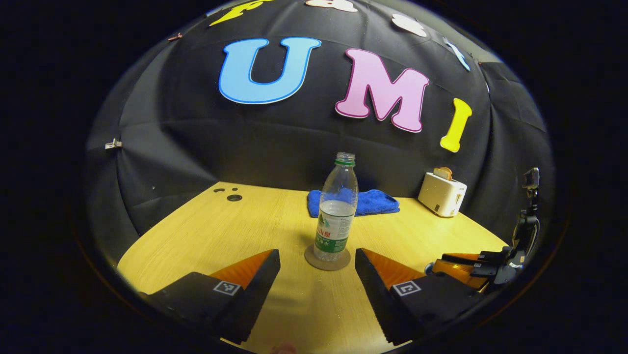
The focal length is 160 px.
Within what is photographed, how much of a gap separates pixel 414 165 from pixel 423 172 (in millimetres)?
80

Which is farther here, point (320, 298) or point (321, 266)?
point (321, 266)

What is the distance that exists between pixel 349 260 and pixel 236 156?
535mm

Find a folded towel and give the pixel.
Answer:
(370, 201)

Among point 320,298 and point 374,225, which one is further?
point 374,225

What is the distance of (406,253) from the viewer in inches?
12.64

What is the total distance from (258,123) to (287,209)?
34.8 cm

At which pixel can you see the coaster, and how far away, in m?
[328, 265], 0.273 m

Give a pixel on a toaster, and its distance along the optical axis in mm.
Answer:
[442,193], 507 mm

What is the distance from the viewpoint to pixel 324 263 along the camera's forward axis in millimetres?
277

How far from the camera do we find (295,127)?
1.677 feet

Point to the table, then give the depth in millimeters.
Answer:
[274,216], 444 millimeters

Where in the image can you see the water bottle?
(338, 209)

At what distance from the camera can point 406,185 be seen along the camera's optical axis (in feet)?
2.173

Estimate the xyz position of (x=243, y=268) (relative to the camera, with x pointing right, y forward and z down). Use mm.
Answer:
(-55, 96, 79)

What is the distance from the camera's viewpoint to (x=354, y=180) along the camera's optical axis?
23.1cm

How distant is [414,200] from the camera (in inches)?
26.39

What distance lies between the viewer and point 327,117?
1.653ft

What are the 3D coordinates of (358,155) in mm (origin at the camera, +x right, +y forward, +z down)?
(170, 579, -107)

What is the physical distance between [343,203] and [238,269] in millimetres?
177

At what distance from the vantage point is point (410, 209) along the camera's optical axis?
1.922 feet

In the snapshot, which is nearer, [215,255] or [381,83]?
[215,255]
